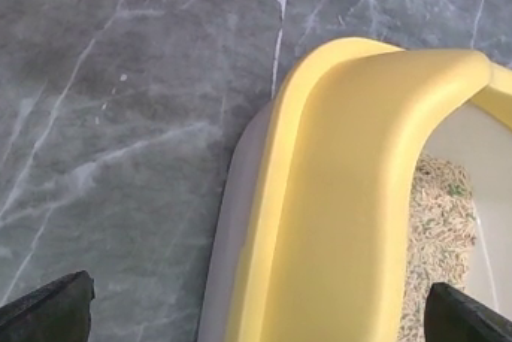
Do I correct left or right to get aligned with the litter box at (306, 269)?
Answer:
right
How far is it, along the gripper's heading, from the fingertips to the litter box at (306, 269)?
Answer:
0.066m
